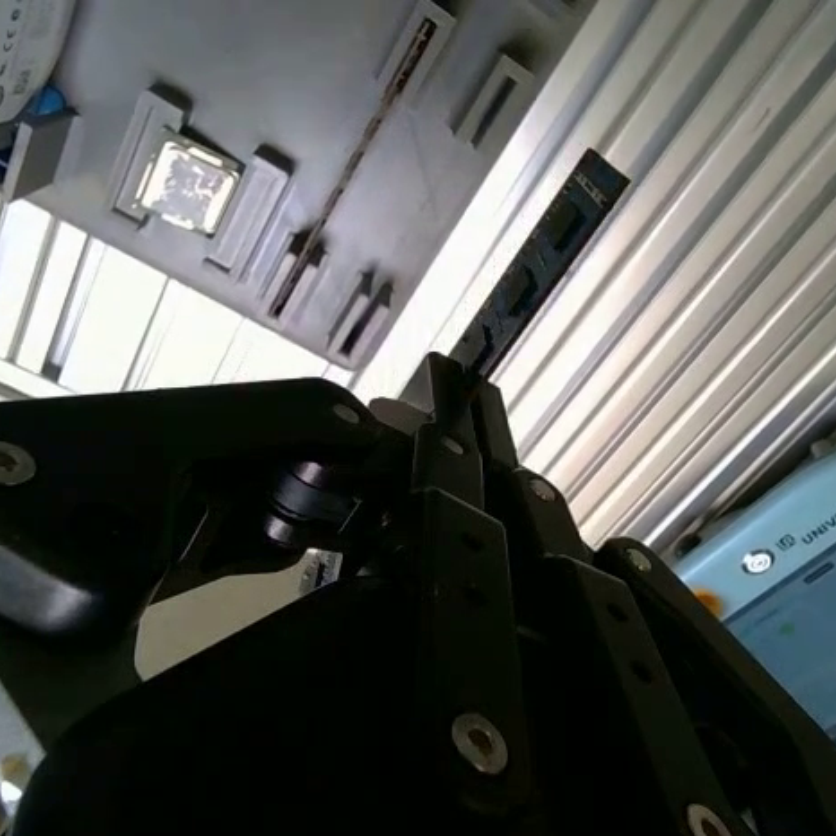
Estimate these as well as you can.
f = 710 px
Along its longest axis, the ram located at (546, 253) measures 0.049 m.
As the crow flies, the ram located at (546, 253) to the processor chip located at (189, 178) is 0.210 m.
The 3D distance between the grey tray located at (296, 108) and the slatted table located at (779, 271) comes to 0.233 m.
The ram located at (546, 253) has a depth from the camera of 0.141 m.
